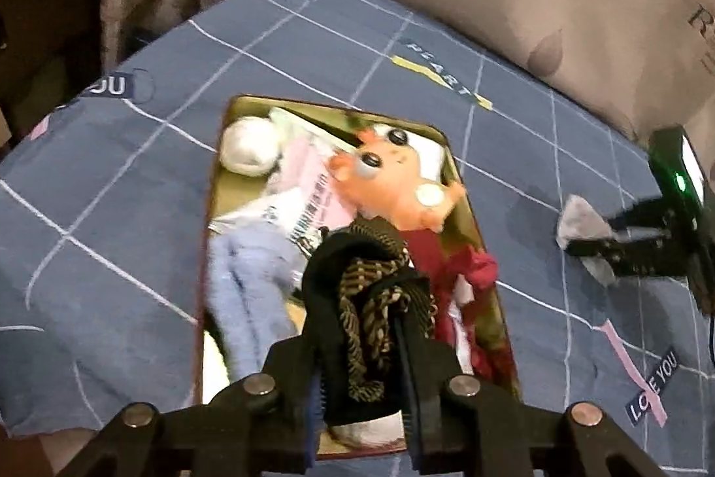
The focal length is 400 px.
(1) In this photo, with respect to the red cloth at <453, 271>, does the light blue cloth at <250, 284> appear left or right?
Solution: left
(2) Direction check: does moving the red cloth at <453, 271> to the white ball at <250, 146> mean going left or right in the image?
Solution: left
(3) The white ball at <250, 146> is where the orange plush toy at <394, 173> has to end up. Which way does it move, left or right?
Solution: left
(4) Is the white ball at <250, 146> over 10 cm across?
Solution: no
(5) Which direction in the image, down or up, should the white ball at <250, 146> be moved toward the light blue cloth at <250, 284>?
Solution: down
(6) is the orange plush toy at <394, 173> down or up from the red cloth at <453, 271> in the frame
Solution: up
